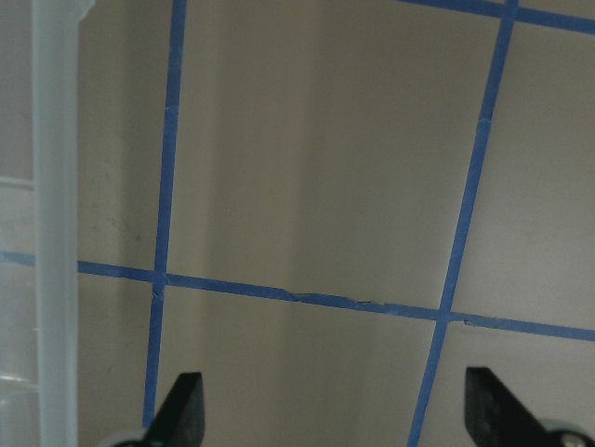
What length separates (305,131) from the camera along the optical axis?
0.331m

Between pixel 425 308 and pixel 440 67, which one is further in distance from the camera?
pixel 425 308

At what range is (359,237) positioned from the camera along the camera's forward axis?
0.351m

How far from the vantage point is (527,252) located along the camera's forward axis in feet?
1.166

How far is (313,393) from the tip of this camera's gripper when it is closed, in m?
0.240

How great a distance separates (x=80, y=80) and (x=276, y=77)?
145 millimetres

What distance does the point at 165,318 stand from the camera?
36.4 cm

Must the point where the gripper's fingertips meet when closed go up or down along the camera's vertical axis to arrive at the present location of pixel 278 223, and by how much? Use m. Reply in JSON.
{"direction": "up", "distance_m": 0.058}

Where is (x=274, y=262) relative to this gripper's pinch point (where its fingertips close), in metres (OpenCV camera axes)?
(-0.032, -0.026, 0.194)

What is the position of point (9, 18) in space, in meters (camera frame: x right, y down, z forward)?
(-0.209, -0.148, 0.309)

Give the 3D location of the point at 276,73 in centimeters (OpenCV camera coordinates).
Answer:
(-1.7, -11.1, 32.1)

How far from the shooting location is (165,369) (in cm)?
37.4

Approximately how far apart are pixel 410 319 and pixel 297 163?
163mm

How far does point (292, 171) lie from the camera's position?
13.29 inches

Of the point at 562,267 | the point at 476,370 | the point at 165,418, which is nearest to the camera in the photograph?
the point at 165,418

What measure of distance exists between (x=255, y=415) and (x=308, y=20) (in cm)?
33.0

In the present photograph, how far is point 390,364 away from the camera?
37.7cm

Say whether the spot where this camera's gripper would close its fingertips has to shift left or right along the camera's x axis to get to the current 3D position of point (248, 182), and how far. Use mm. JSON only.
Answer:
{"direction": "left", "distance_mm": 52}

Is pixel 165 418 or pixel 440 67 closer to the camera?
pixel 165 418

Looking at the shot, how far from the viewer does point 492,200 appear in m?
0.345

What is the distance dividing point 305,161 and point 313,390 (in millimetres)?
201

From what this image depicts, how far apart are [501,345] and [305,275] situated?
7.18 inches

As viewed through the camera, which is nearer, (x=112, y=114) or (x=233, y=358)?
(x=112, y=114)

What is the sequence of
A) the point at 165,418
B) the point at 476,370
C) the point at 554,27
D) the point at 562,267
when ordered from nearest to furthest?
1. the point at 165,418
2. the point at 476,370
3. the point at 554,27
4. the point at 562,267

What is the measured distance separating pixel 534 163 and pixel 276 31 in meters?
0.222

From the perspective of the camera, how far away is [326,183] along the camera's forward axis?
340 mm

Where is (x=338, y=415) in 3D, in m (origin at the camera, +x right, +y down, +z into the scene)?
(0.035, 0.172, 0.387)
